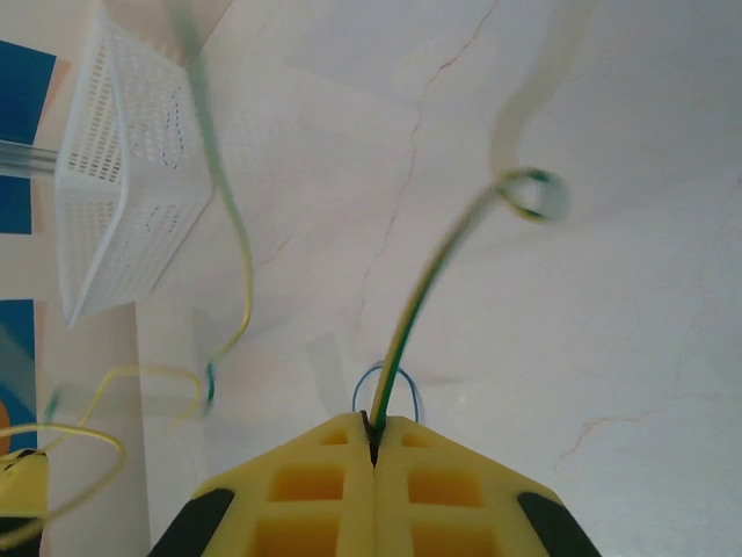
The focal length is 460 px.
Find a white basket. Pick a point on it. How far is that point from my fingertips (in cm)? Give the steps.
Where the fingertips would meet: pixel (375, 441), depth ≈ 9.4 cm
White basket: pixel (132, 185), depth ≈ 41.1 cm
Forward = object depth - fingertip depth = 41.1 - 9.4 = 31.7 cm
Right of the fingertips ≈ -21.6 cm
Down from the fingertips ≈ -11.8 cm
Total distance = sqrt(forward^2 + right^2 + down^2) = sqrt(31.7^2 + (-21.6)^2 + (-11.8)^2) = 40.1 cm
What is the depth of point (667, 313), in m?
0.184
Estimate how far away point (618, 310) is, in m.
0.197
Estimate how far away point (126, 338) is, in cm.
78.5
